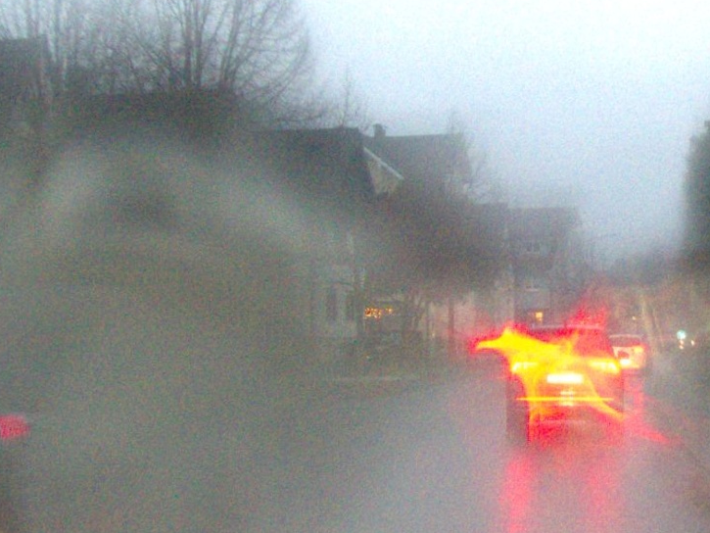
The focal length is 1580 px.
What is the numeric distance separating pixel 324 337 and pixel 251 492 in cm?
5791

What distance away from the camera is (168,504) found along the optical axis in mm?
14683

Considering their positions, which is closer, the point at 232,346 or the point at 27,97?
the point at 27,97

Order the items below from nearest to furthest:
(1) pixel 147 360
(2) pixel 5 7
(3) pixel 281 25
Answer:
1. (2) pixel 5 7
2. (3) pixel 281 25
3. (1) pixel 147 360

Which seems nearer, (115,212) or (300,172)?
(115,212)

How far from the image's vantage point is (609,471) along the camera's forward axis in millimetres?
22617

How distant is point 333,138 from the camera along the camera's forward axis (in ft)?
133

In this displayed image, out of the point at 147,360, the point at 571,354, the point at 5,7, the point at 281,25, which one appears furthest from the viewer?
the point at 147,360

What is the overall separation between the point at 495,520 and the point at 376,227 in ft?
143

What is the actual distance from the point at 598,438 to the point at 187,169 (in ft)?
33.8

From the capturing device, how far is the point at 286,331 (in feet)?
238

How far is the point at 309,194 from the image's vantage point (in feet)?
129

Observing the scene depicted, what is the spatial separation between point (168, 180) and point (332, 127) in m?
11.1

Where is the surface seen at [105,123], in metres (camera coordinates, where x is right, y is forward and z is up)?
(-4.55, 30.02, 2.49)

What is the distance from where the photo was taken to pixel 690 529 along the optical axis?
41.5ft

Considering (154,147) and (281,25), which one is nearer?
(154,147)

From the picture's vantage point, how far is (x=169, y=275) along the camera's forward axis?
56771 millimetres

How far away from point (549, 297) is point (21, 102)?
11577mm

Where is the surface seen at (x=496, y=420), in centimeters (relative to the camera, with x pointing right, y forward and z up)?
(204, 2296, -214)

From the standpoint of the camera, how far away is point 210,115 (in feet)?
95.4

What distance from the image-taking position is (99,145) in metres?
30.0

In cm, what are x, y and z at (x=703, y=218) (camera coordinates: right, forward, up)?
(917, 4107, 121)

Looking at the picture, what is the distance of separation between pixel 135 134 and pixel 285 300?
43.5 m
